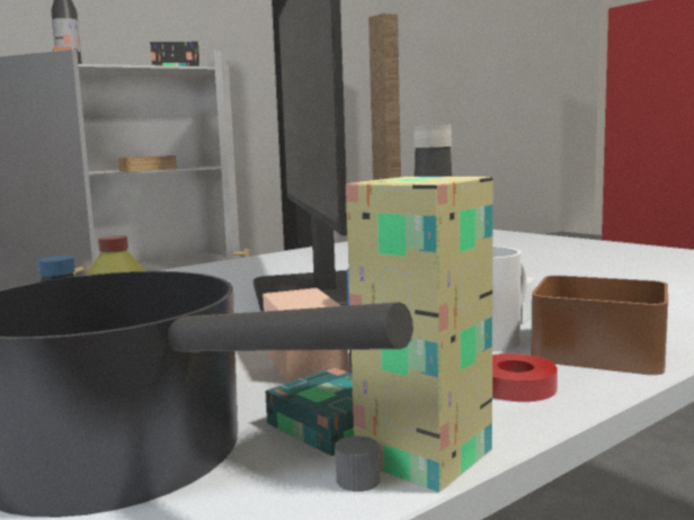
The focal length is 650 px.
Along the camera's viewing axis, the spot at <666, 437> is 1.792 m out.
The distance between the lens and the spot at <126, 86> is 1.712 m.
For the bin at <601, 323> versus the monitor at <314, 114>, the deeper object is the monitor.
